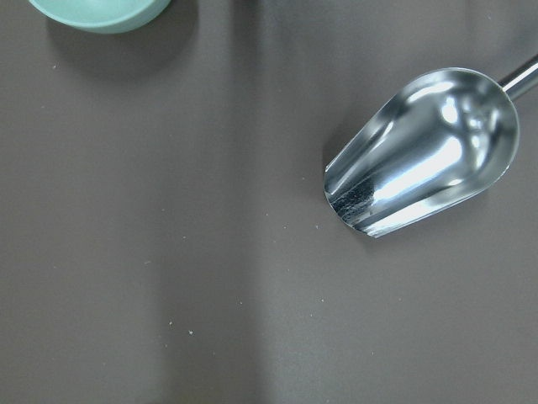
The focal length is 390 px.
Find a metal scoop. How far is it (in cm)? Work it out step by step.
Location: (421, 151)
Edges: (410, 81), (466, 199)
Span in the image = sqrt((466 - 410)**2 + (199 - 81)**2) = 131 px
True span ~ 10.1 cm
Depth = focal length * true span / span in the image = 390 * 10.1 / 131 = 30.1 cm
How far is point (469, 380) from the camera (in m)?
0.327
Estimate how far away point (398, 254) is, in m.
0.326
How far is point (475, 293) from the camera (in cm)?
32.5
